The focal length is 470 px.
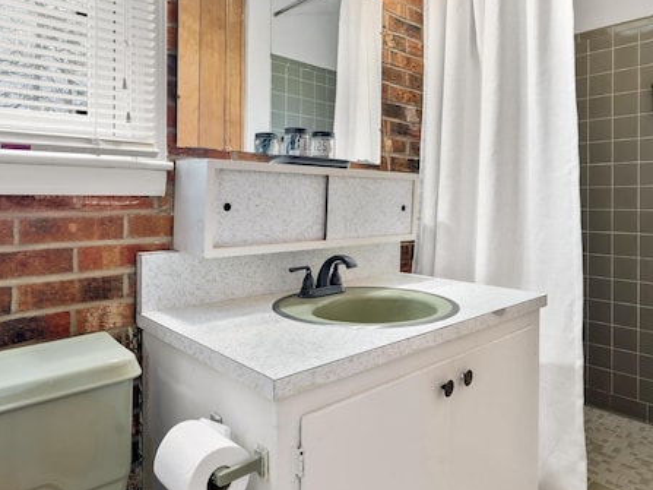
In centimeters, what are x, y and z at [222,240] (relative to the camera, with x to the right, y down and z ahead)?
(-26, -1, 121)

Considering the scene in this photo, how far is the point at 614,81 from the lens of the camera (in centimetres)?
225

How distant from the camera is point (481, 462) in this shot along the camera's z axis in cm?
126

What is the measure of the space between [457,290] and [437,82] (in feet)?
3.01

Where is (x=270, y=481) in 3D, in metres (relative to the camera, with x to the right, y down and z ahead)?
(-0.09, 0.40, 0.86)

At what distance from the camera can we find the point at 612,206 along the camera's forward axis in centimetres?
232

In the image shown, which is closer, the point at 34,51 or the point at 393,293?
the point at 34,51

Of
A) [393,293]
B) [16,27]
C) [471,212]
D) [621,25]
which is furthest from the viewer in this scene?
[621,25]

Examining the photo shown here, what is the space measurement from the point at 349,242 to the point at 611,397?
1.79 metres

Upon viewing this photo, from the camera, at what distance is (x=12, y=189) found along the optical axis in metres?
1.05

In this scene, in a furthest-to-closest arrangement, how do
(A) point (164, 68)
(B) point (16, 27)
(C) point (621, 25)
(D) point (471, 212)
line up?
(C) point (621, 25)
(D) point (471, 212)
(A) point (164, 68)
(B) point (16, 27)

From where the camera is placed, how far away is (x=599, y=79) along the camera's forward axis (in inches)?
90.5

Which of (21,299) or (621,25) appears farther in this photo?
(621,25)

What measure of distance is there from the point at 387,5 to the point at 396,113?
44 centimetres

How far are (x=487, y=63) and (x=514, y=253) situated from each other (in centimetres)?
72

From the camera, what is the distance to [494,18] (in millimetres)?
1663

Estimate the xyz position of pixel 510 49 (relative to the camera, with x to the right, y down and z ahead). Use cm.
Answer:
(69, -73, 167)

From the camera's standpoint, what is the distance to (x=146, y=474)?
4.21 ft

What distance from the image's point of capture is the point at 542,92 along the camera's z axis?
1574mm

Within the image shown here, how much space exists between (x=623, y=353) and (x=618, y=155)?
3.22 feet

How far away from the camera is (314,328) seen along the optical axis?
1.11 m

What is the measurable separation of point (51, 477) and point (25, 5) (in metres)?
0.98
